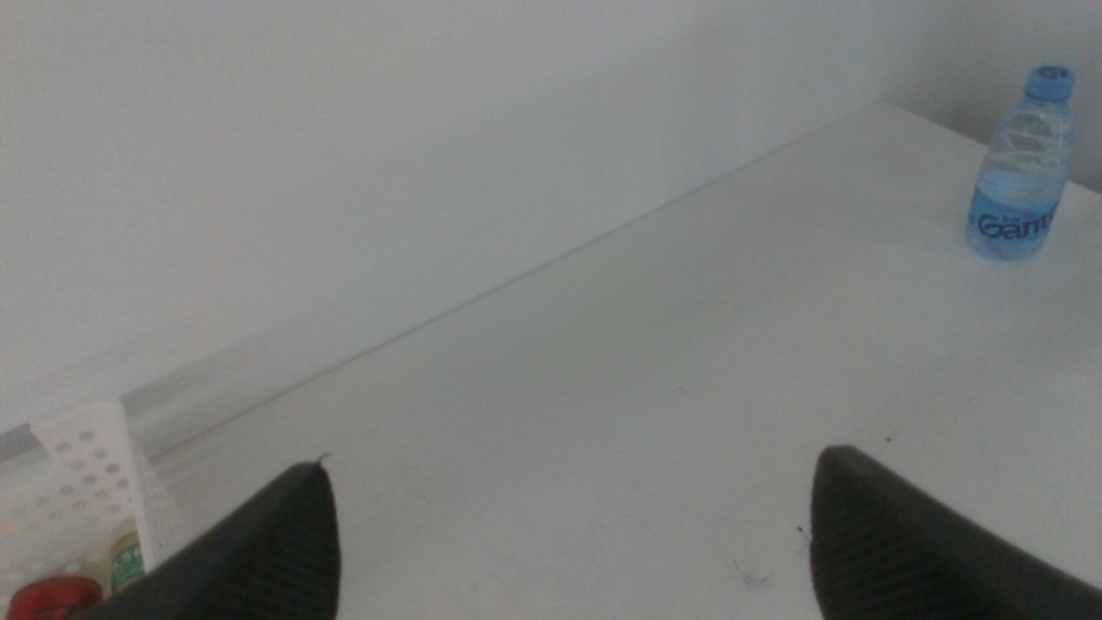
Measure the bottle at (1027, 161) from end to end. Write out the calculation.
True size ≈ 16.4 cm
Opposite edges: (996, 256), (1060, 65)
Size in pixels = √((1060 − 996)² + (256 − 65)²) = 201 px
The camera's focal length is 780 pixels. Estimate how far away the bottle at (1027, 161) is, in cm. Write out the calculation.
Distance = focal length × true size / size in pixels = 780 × 16.4 / 201 = 63.6 cm
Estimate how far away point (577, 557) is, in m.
0.53
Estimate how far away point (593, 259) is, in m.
0.76
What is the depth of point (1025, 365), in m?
0.59
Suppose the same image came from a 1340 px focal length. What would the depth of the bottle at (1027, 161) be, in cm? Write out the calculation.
Distance = focal length × true size / size in pixels = 1340 × 16.4 / 201 = 109.3 cm
